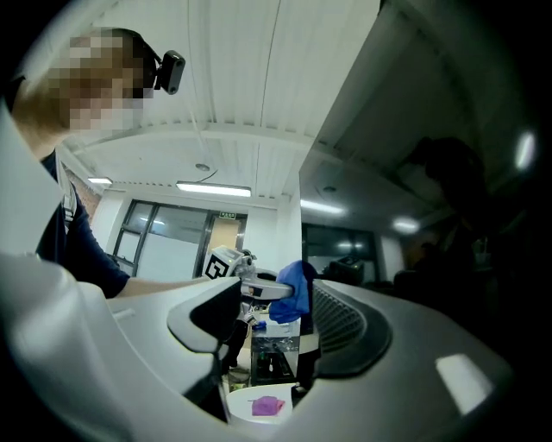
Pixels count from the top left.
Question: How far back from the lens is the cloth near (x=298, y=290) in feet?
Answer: 0.7 ft

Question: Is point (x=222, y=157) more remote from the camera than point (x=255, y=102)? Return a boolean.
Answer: true

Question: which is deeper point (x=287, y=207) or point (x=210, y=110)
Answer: point (x=287, y=207)

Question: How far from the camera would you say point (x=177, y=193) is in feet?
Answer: 8.5 ft

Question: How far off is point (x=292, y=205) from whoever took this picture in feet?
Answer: 7.9 ft

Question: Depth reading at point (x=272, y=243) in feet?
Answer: 8.4 ft

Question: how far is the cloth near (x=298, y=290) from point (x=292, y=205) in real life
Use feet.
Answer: 7.3 ft

